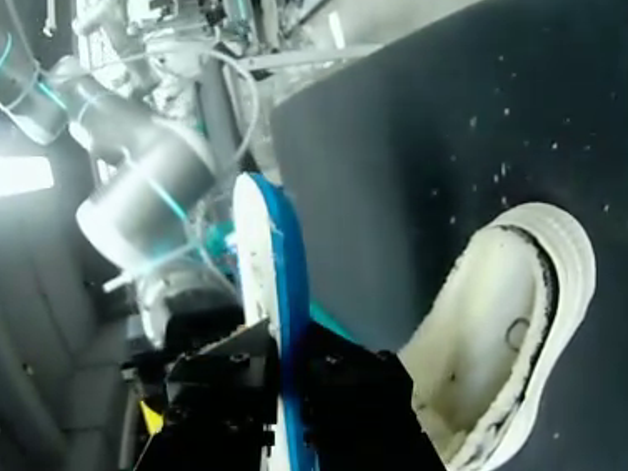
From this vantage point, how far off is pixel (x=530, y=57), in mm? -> 148 millimetres or so.
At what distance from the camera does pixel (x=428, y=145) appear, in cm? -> Pixel (x=428, y=145) sits about 26.1 centimetres away.
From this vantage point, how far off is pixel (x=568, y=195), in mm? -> Depth: 156 millimetres.
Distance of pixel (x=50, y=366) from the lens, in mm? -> That's 2947 millimetres.
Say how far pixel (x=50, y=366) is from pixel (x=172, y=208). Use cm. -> Approximately 410.8 centimetres.
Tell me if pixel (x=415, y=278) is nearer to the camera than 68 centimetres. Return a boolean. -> true
